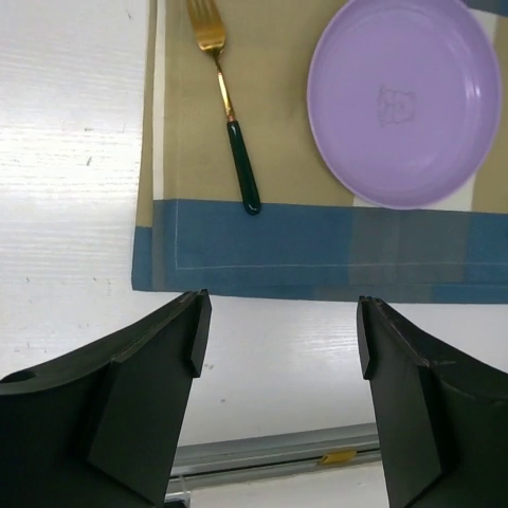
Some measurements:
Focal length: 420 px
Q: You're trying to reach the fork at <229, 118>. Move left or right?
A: left
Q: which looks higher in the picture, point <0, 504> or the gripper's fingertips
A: the gripper's fingertips
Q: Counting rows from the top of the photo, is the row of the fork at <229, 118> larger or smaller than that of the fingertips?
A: smaller
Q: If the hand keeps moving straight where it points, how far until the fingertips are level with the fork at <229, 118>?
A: 0.24m
